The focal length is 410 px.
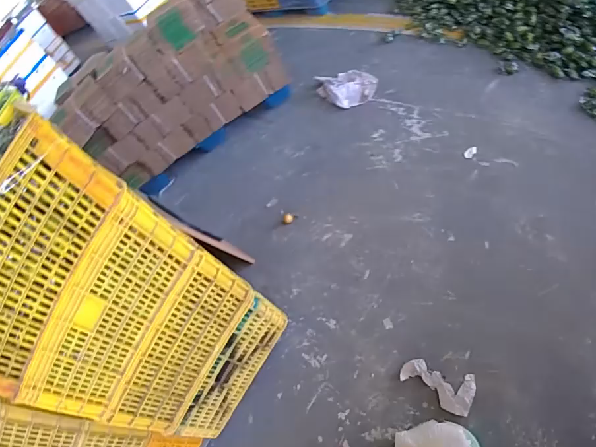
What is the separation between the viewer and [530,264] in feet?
4.49

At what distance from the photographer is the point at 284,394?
1512mm

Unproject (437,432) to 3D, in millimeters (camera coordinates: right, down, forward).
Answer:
(386, 595, 1000)

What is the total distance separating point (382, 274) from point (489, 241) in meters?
0.46

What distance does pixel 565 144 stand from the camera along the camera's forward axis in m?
1.56

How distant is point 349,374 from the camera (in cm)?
146.2

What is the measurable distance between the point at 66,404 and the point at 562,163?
2.04 m

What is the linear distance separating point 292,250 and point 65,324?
3.862 feet

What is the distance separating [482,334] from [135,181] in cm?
212.1

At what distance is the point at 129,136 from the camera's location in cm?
214.1

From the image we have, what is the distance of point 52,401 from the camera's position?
81.1cm

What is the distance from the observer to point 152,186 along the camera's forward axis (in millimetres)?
2494

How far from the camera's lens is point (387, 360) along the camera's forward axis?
55.89 inches

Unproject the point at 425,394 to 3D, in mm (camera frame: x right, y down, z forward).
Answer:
(446, 610, 1307)

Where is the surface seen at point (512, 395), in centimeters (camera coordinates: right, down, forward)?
(74.3, 59.5, 118.4)

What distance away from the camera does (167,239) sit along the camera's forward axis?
1008 millimetres

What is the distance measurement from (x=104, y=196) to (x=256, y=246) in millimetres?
1178
